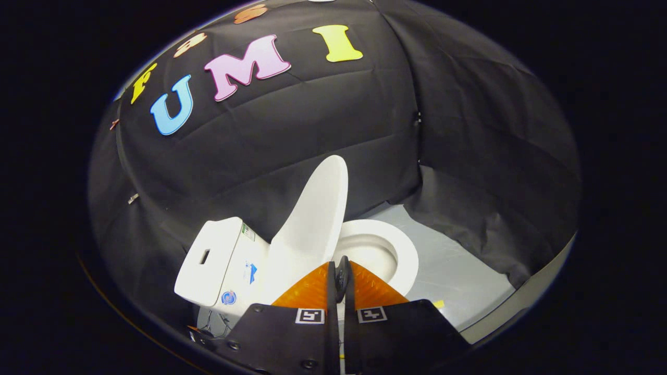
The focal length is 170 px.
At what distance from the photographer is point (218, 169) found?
0.73 metres

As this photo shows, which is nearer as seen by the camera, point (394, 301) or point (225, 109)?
point (394, 301)

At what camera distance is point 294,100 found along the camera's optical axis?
25.04 inches

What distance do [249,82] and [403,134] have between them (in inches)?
34.35

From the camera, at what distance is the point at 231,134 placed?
2.133 ft

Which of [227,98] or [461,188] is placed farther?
[461,188]

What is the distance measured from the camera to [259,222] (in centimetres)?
100.3

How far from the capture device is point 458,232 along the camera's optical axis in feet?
2.67

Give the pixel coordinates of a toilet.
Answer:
[313, 235]

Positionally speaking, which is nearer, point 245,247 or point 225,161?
point 245,247

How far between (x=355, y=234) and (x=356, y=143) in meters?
0.53

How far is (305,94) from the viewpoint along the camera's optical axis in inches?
24.75

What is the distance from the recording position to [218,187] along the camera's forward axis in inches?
31.08

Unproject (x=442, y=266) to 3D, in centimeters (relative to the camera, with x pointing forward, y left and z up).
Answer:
(69.2, -57.2, -47.9)

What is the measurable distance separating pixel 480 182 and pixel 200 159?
4.834ft

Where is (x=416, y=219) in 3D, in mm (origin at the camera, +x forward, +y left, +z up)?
(1090, -558, -239)

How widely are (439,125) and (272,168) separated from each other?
912mm

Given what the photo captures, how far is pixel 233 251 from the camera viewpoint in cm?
39.7
